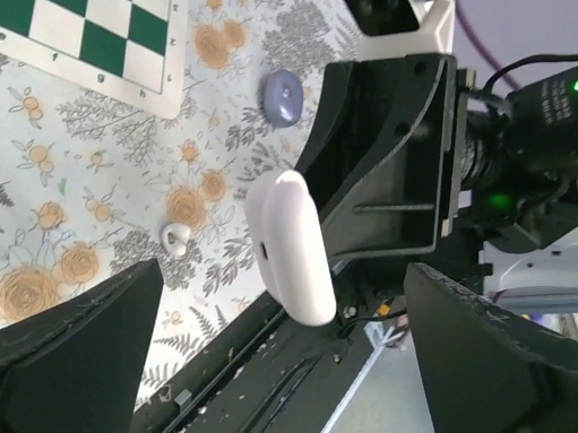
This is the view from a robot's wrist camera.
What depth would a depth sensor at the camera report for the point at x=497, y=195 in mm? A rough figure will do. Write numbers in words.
Three hundred fifty-three millimetres

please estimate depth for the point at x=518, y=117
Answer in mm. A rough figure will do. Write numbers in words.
Two hundred ninety-four millimetres

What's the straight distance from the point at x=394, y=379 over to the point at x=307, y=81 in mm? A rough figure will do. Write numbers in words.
Three hundred eighty-five millimetres

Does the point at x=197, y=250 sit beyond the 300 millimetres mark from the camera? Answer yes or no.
Yes

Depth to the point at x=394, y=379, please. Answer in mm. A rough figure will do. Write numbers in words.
Six hundred thirteen millimetres

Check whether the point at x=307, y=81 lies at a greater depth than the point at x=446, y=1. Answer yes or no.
Yes

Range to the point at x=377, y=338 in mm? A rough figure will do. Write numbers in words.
Six hundred millimetres

